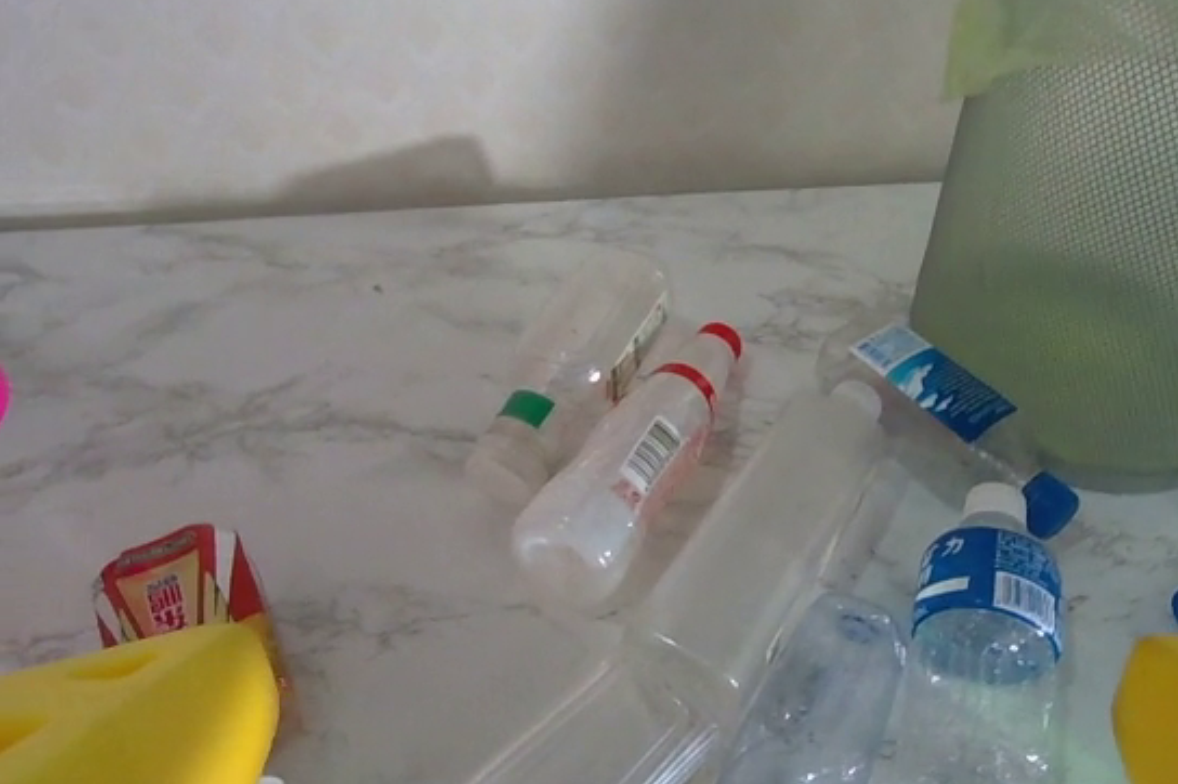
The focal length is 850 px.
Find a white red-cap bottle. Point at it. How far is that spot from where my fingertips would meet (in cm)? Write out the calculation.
Where the fingertips would meet: pixel (694, 676), depth ≈ 9.5 cm
White red-cap bottle: pixel (574, 540), depth ≈ 37.1 cm
Ahead = object depth − fingertip depth = 37.1 − 9.5 = 27.6 cm
Right of the fingertips ≈ -4.9 cm
Down from the fingertips ≈ 2.6 cm
Straight-line distance = √(ahead² + right² + down²) = √(27.6² + (-4.9)² + 2.6²) = 28.2 cm
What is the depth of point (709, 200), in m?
0.666
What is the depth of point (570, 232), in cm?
62.3
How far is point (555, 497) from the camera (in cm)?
38.7
